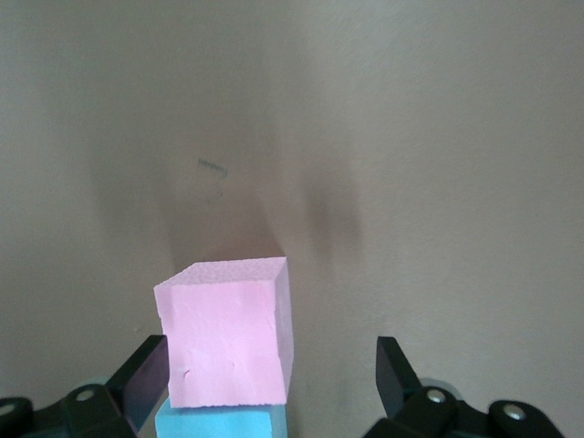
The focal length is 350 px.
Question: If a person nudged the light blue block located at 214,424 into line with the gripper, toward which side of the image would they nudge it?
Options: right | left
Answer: right

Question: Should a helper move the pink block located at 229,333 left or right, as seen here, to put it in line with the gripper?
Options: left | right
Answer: right

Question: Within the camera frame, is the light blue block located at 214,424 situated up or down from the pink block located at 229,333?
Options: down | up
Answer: down

